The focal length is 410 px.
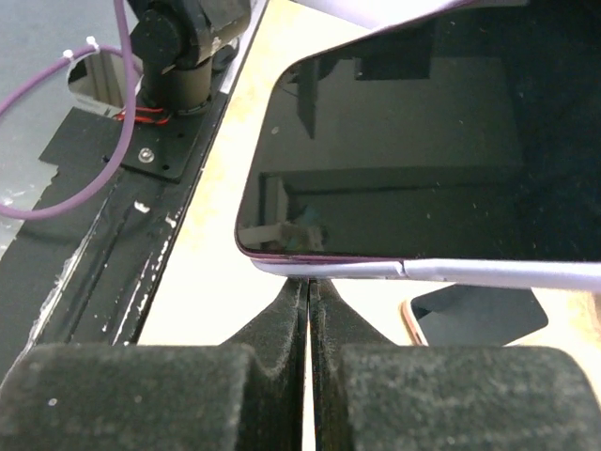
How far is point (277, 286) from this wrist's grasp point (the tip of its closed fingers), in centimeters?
21.2

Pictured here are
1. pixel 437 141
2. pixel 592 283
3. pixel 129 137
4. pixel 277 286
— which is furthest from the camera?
pixel 277 286

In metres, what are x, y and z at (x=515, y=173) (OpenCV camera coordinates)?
(0.044, -0.011, 0.083)

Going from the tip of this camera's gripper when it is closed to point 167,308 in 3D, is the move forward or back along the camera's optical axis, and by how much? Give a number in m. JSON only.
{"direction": "forward", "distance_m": 0.177}

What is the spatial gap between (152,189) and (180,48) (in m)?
0.124

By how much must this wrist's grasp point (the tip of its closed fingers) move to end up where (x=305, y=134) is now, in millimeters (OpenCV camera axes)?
(-1, -45, -26)

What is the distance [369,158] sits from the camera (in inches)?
4.15

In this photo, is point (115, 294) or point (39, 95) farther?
point (39, 95)

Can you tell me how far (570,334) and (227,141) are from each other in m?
0.406

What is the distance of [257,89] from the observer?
1.537 feet

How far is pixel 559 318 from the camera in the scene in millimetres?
415

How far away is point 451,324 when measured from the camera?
1.203 feet

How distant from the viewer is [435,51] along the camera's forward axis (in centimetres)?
10.7

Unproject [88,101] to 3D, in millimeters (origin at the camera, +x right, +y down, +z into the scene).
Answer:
(-201, -118, 394)

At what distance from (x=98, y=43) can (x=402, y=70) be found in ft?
1.401

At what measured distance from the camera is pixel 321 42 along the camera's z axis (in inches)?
21.18

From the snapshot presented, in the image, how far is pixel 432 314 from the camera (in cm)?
36.8

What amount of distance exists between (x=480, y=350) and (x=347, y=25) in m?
0.614

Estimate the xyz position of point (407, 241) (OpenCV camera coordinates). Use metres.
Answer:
(0.024, 0.004, 0.091)

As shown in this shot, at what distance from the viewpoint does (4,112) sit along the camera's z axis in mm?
368

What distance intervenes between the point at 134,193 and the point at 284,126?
270mm

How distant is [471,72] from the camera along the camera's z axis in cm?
9.7

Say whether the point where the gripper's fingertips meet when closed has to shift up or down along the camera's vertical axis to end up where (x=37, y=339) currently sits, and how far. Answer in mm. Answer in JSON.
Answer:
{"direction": "down", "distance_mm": 63}

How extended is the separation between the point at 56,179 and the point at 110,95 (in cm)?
10.7

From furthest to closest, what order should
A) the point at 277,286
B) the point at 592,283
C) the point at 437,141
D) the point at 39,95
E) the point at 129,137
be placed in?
1. the point at 39,95
2. the point at 277,286
3. the point at 129,137
4. the point at 437,141
5. the point at 592,283

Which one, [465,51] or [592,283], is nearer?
[592,283]

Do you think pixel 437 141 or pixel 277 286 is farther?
pixel 277 286
